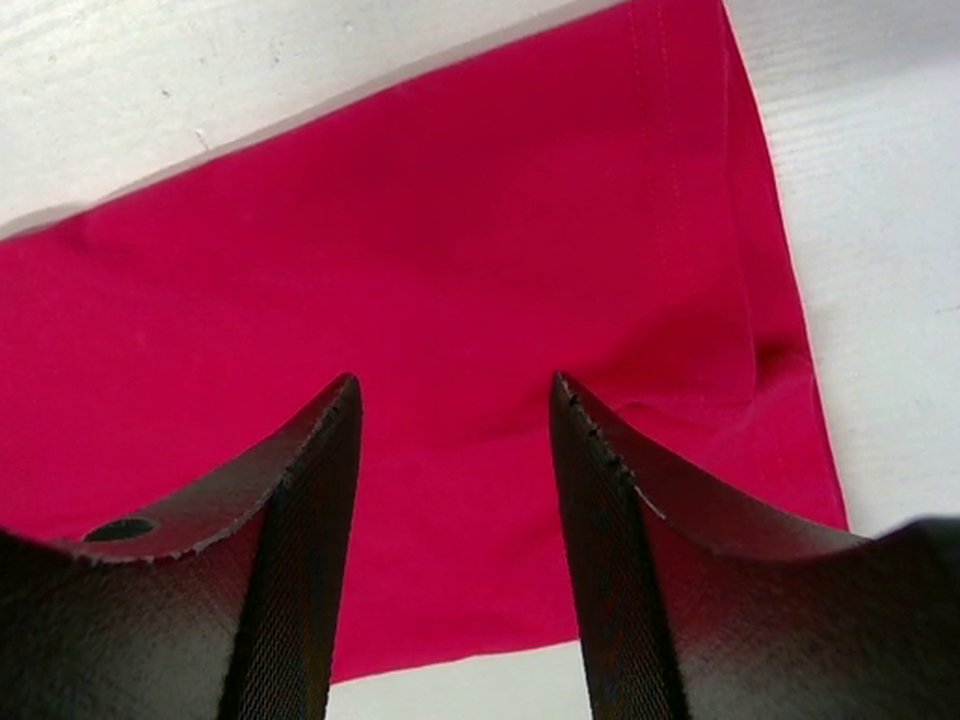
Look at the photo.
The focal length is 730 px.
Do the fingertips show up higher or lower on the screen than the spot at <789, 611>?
higher
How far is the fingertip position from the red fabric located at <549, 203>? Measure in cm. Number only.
8.3
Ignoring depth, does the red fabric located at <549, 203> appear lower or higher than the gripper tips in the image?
higher
